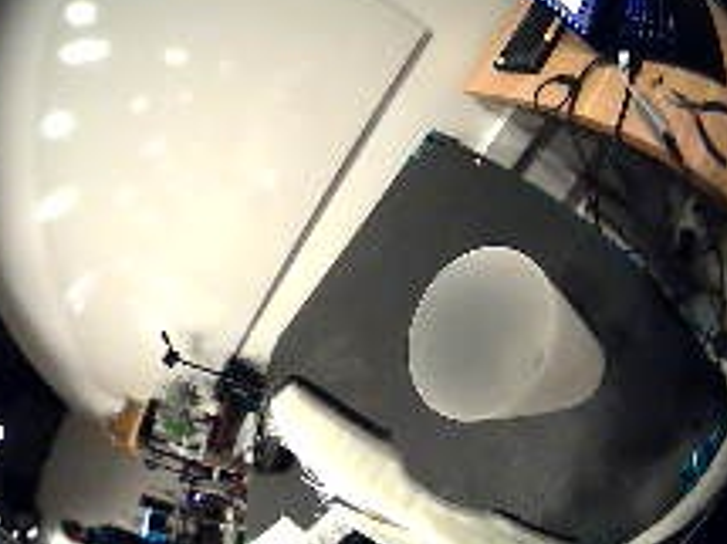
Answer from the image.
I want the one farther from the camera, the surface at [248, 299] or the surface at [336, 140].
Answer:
The more distant is the surface at [248, 299].
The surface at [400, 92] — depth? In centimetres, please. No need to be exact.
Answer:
Roughly 61 centimeters from the viewpoint.
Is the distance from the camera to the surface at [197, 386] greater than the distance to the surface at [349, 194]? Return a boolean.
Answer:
true
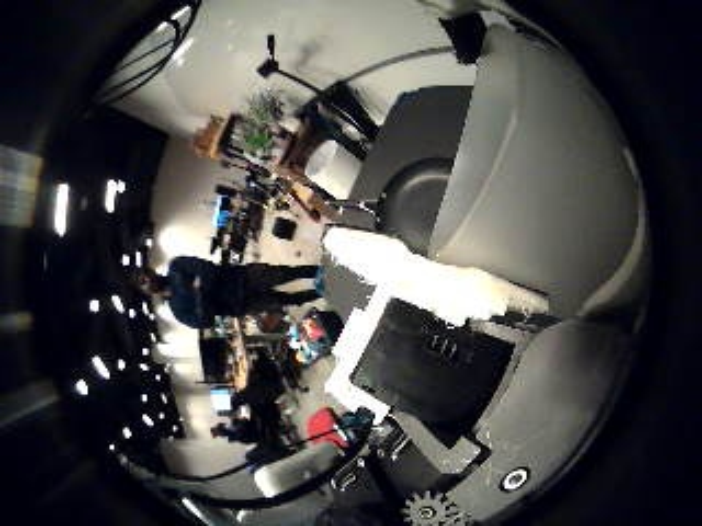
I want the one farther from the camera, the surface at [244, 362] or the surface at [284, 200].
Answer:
The more distant is the surface at [284, 200].
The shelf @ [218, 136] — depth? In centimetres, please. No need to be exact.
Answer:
Roughly 121 centimeters from the viewpoint.
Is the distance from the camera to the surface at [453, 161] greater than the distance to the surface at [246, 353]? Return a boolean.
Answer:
false
